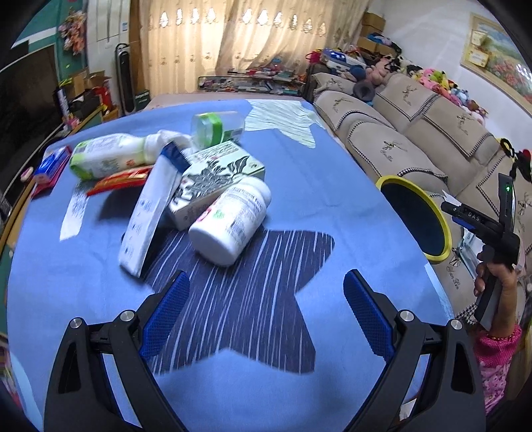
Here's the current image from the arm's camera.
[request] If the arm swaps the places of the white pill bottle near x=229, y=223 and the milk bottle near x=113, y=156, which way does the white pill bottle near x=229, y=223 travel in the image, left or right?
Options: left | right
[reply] left
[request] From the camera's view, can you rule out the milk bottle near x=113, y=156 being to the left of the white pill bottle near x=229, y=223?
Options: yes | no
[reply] no
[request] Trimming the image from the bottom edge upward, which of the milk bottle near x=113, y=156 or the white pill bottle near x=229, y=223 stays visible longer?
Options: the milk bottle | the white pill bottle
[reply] the milk bottle
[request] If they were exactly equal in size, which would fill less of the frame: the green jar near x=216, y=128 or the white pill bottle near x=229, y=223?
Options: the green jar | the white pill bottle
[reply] the green jar
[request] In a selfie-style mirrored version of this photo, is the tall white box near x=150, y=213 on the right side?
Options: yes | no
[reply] yes
